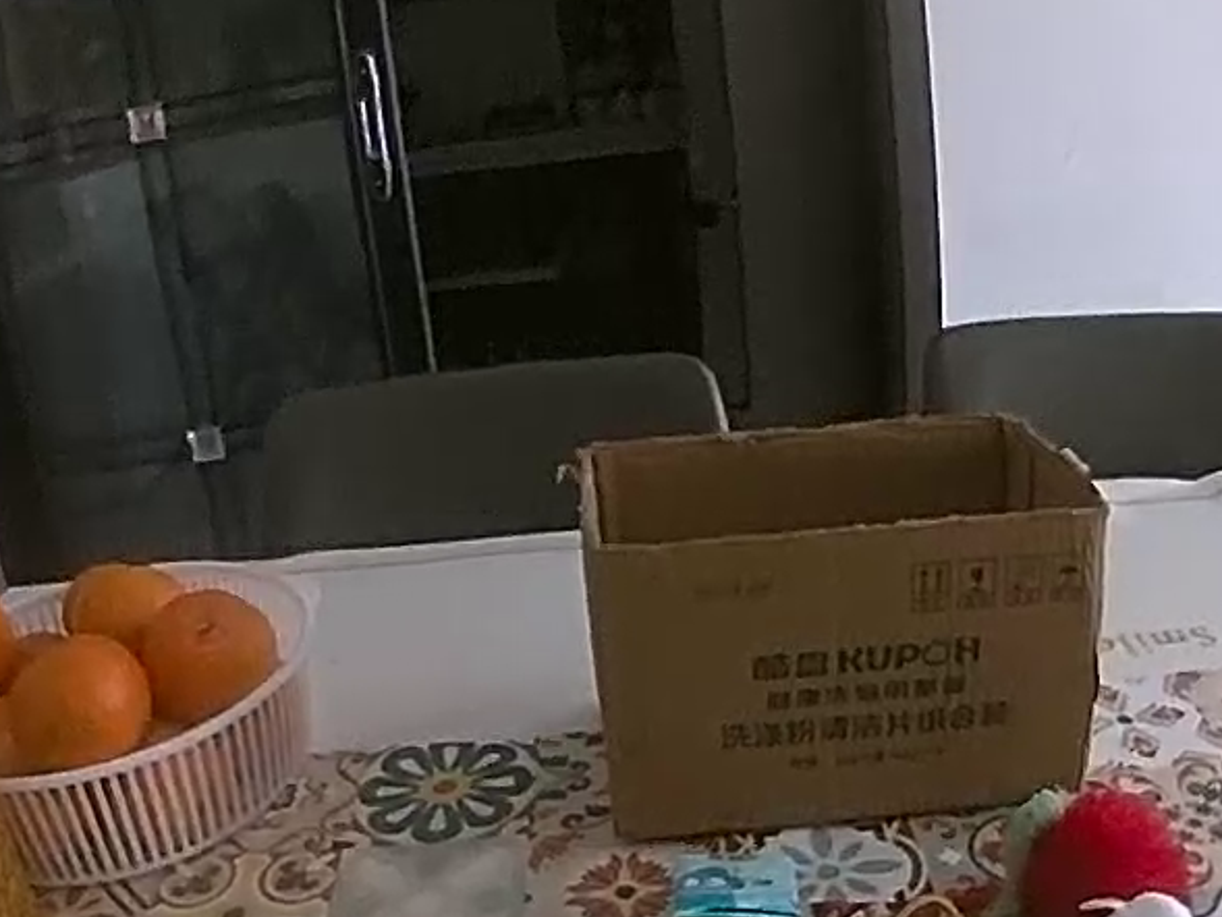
(1) If the arm reached for the image centre instead of the cardboard box at (849, 621), which way would it need to shift to reach the cardboard box at (849, 621), left or right?
a. right
b. left
Solution: a.
(2) Which side should I shove the cardboard box at (849, 621) from, right or left, so it slides out of the frame across the closer side edge?
a. left
b. right
Solution: a.
